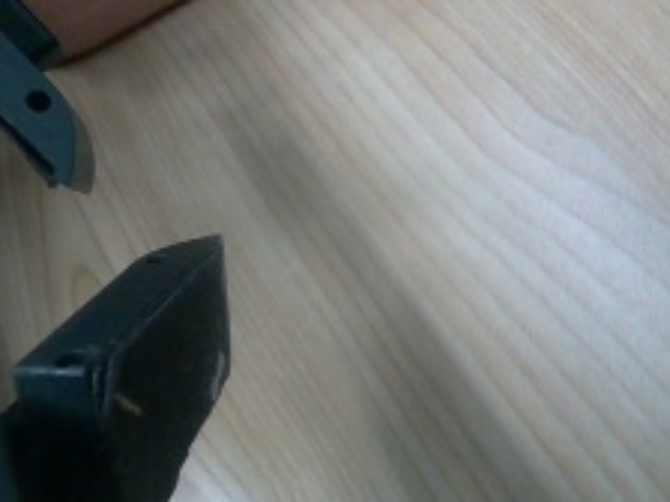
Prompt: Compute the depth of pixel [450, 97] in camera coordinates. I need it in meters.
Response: 0.18

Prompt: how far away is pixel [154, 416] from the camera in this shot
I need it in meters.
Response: 0.07

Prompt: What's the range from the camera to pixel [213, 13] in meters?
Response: 0.23

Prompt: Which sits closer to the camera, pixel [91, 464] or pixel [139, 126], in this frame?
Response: pixel [91, 464]

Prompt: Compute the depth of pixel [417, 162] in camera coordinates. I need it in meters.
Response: 0.17

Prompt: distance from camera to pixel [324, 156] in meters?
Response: 0.18

